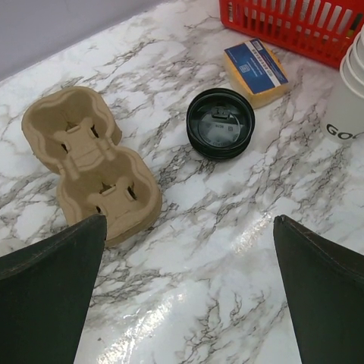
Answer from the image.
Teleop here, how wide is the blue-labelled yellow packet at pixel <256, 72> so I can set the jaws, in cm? 8.1 cm
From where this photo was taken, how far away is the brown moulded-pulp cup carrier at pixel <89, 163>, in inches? 13.9 in
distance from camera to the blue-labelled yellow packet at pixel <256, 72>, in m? 0.451 m
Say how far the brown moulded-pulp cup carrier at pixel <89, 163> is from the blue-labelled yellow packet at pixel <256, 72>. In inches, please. 11.0 in
